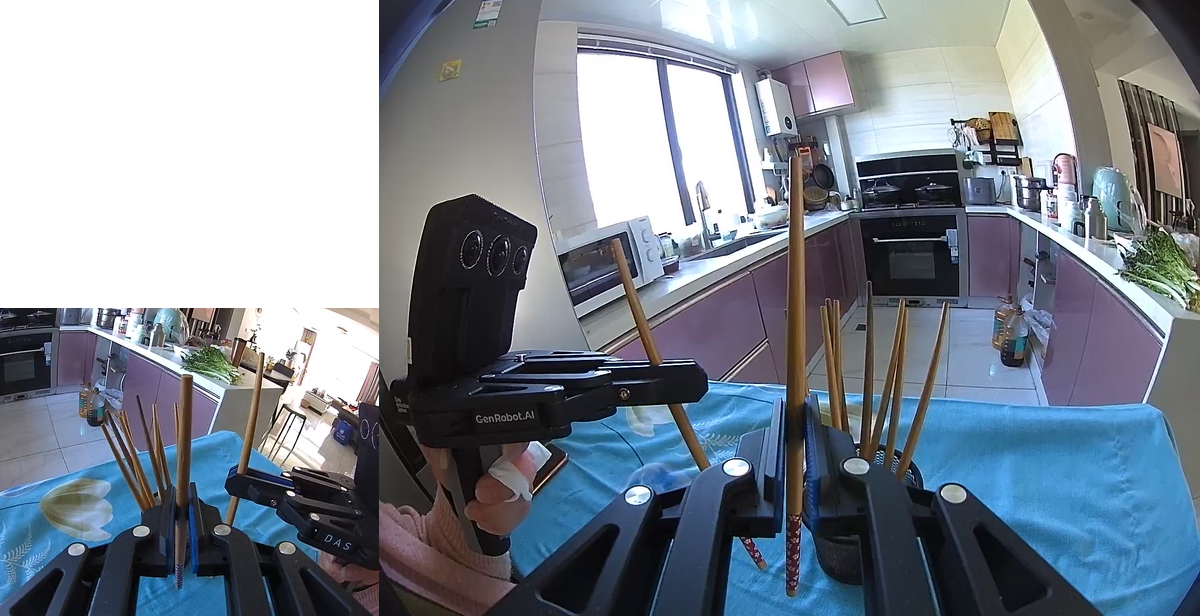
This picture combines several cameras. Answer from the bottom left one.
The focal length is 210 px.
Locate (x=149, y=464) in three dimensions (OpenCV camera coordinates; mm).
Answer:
(-82, 5, 433)

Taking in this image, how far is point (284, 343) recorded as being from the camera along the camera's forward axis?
15.593 feet

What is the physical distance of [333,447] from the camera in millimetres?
3140

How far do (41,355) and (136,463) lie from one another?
225.8cm

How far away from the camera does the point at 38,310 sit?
1383 millimetres

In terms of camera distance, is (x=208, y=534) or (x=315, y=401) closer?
(x=208, y=534)

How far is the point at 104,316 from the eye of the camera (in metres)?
1.566

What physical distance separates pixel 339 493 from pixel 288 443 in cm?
304.0

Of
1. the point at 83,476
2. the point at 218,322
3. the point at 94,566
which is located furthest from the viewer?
the point at 218,322

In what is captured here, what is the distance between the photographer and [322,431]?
12.140 ft

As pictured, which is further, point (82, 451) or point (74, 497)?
point (82, 451)

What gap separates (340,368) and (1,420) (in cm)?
662.9

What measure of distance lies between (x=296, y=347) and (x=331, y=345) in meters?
1.111

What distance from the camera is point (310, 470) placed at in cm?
18.5

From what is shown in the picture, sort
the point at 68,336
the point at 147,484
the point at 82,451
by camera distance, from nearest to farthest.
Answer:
the point at 147,484 → the point at 82,451 → the point at 68,336

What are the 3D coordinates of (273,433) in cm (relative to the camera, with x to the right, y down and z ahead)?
(126.4, -40.3, 294.1)

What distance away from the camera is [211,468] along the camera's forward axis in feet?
1.627

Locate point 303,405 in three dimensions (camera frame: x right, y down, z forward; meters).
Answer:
(2.699, -1.236, 4.298)

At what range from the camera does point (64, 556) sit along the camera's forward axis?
0.062 meters

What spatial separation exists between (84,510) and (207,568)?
30.3cm

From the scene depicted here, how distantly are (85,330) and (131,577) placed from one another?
2.385m

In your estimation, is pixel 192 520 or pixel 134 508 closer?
pixel 192 520

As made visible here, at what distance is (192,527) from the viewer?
89 mm
